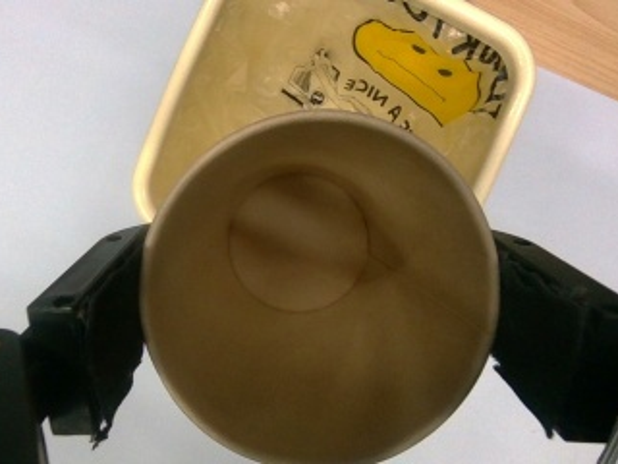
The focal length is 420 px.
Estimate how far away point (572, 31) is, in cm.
36.0
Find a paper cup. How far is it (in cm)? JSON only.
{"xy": [317, 290], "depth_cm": 16.1}
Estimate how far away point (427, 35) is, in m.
0.211
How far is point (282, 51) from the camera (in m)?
0.296
